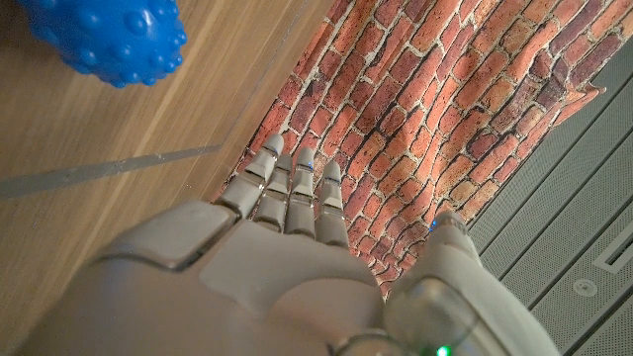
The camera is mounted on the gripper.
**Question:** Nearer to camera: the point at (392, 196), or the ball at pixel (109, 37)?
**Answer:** The ball at pixel (109, 37).

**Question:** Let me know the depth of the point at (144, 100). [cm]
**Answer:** Approx. 20.8 cm.

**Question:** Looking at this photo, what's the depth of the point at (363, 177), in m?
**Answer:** Approx. 0.858 m.

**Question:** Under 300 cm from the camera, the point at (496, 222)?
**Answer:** Yes.

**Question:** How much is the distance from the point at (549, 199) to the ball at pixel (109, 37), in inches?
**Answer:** Approx. 74.8 in.

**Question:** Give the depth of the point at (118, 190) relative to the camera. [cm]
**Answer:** Approx. 25.2 cm.

